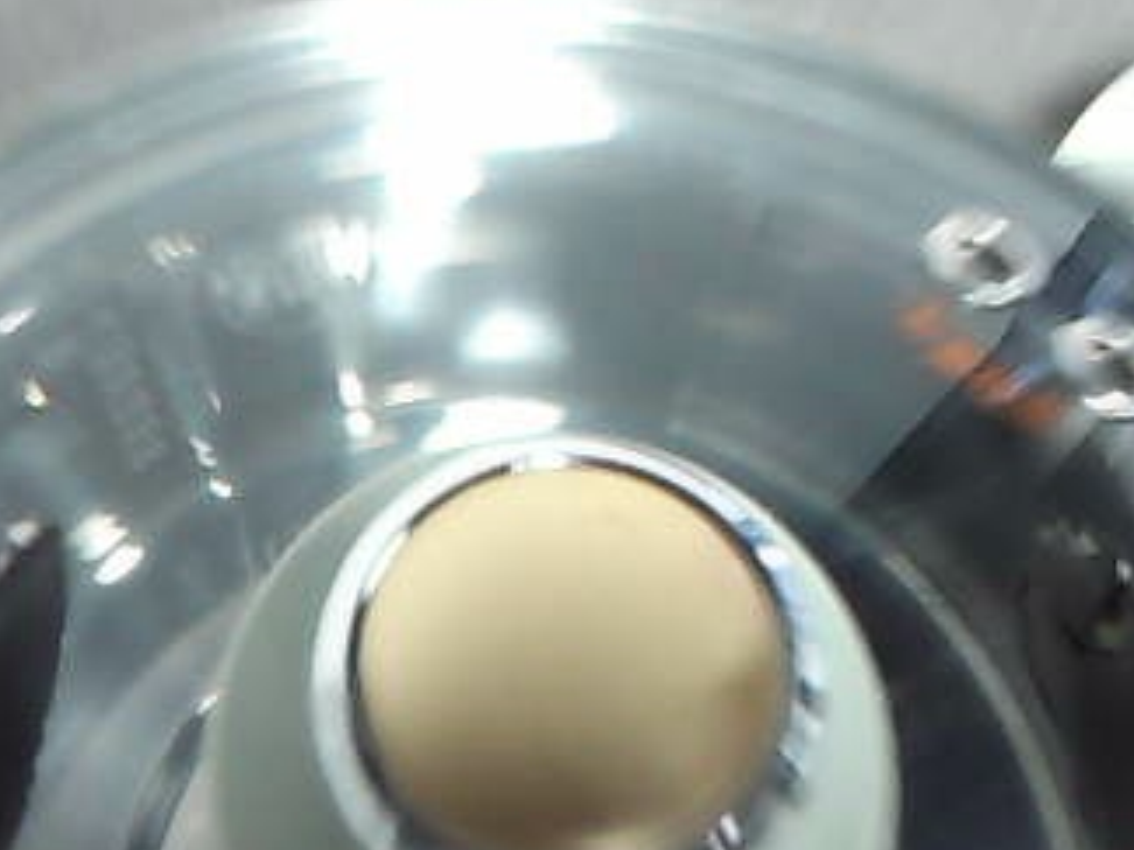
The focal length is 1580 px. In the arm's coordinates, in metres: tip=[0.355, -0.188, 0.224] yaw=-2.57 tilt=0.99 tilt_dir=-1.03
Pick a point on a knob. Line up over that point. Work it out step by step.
Knob: at (572, 680)
Where the gripper would land: (544, 630)
Offset right in the picture ≈ 0.003 m
Offset up in the picture ≈ -0.004 m
Picture right, in the arm's axes = (cos(yaw), sin(yaw)) = (cos(-2.57), sin(-2.57)) = (-0.841, -0.541)
Picture up, in the arm's axes = (-sin(yaw), cos(yaw)) = (0.541, -0.841)
Move = offset right × picture right + offset up × picture up = 0.003 × (-0.841, -0.541) + (-0.004) × (0.541, -0.841) = (-0.005, 0.002) m
Goal = tip + move = (0.355, -0.188) + (-0.005, 0.002) = (0.350, -0.186) m
Distance to move = √((-0.005)² + 0.002²) = 0.005 m
Lined up to begin with (within 0.02 m)? 0.005 < 0.02, so yes
